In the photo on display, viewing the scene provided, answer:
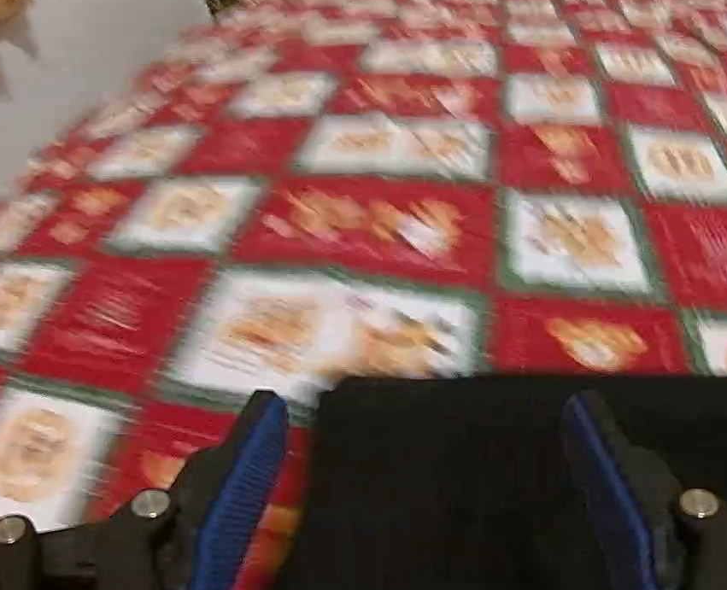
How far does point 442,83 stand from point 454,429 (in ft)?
1.17

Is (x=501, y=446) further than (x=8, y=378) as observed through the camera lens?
No

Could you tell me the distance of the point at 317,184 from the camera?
0.34m

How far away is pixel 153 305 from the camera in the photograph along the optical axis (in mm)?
269

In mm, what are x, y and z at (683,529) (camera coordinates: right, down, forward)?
(47, 37, 63)

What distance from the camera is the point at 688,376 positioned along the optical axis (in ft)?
0.60

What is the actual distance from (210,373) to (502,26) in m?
0.54

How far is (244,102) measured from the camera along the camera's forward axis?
0.46 metres

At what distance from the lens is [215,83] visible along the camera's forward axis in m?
0.51

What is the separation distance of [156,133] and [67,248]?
0.542ft

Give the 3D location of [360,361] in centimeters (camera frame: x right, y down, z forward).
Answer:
(-0.2, 2.9, 23.0)

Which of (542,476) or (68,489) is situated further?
(68,489)

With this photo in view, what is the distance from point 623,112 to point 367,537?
1.227 feet

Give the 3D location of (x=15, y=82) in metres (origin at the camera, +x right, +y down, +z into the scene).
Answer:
(-0.940, -0.534, 1.078)

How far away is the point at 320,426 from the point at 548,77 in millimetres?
387

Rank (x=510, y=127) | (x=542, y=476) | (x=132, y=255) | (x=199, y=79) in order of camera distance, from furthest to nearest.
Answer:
(x=199, y=79) > (x=510, y=127) > (x=132, y=255) > (x=542, y=476)

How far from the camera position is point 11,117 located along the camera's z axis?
1.09 meters

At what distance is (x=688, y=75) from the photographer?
1.375ft

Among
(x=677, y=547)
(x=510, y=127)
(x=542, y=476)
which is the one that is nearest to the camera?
(x=677, y=547)

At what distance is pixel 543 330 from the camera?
229 mm

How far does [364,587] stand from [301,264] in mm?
177

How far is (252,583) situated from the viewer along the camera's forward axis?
16.4 centimetres

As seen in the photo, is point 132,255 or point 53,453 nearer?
point 53,453
